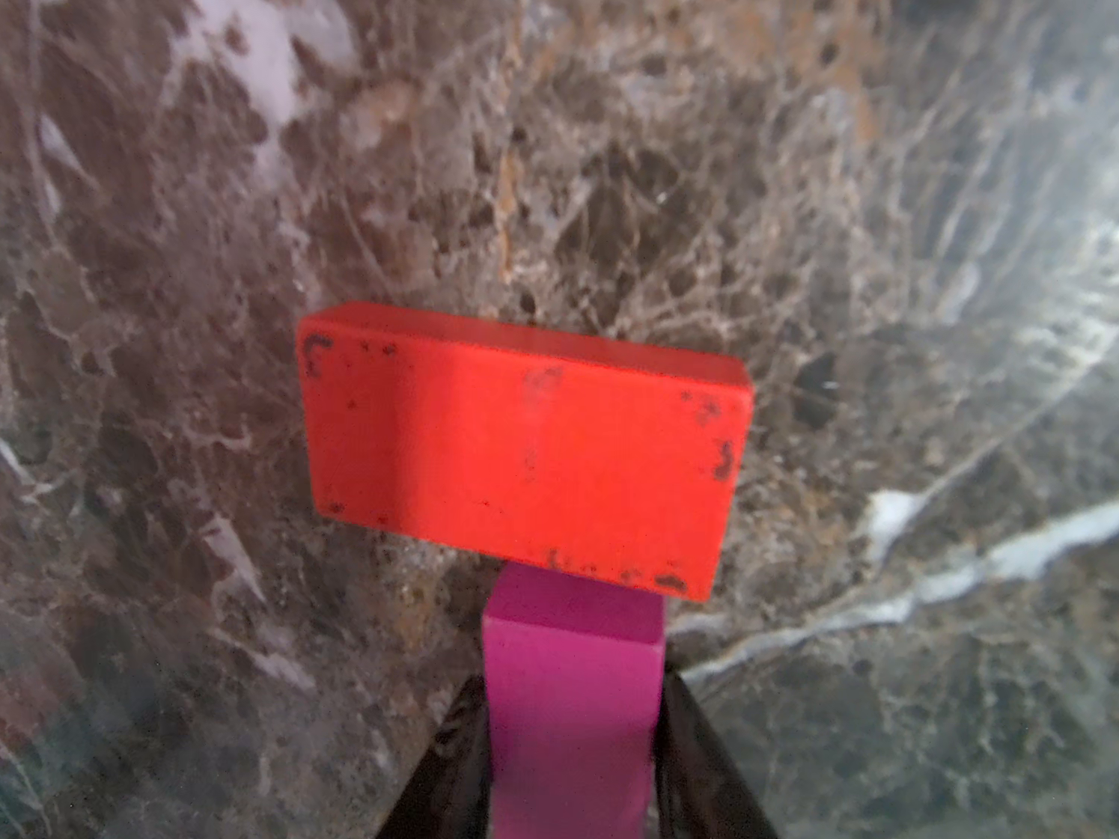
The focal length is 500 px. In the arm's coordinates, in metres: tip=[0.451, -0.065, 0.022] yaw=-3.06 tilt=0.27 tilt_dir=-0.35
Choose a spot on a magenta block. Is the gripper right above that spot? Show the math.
Magenta block: at (576, 649)
Going straight down, the gripper lands at: (573, 700)
Gap right in the picture ≈ 0.003 m
Gap up in the picture ≈ 0.021 m
Picture right, in the arm's axes = (cos(yaw), sin(yaw)) = (cos(-3.06), sin(-3.06)) = (-0.997, -0.082)
Picture up, in the arm's axes = (-sin(yaw), cos(yaw)) = (0.082, -0.997)
Move = gap right × picture right + gap up × picture up = 0.003 × (-0.997, -0.082) + 0.021 × (0.082, -0.997) = (-0.001, -0.021) m
Target = tip + move = (0.451, -0.065) + (-0.001, -0.021) = (0.450, -0.086) m
Distance to move = √((-0.001)² + (-0.021)²) = 0.021 m
Lined up (within 0.02 m)? 0.021 ≥ 0.02, so no
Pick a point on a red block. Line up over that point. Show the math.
Red block: at (522, 445)
Going straight down, the gripper lands at: (573, 700)
Gap right in the picture ≈ -0.005 m
Gap up in the picture ≈ 0.054 m
Picture right, in the arm's axes = (cos(yaw), sin(yaw)) = (cos(-3.06), sin(-3.06)) = (-0.997, -0.082)
Picture up, in the arm's axes = (-sin(yaw), cos(yaw)) = (0.082, -0.997)
Move = gap right × picture right + gap up × picture up = -0.005 × (-0.997, -0.082) + 0.054 × (0.082, -0.997) = (0.009, -0.053) m
Target = tip + move = (0.451, -0.065) + (0.009, -0.053) = (0.460, -0.118) m
Distance to move = √(0.009² + (-0.053)²) = 0.054 m
Lined up before the move (within 0.02 m)? 0.054 ≥ 0.02, so no
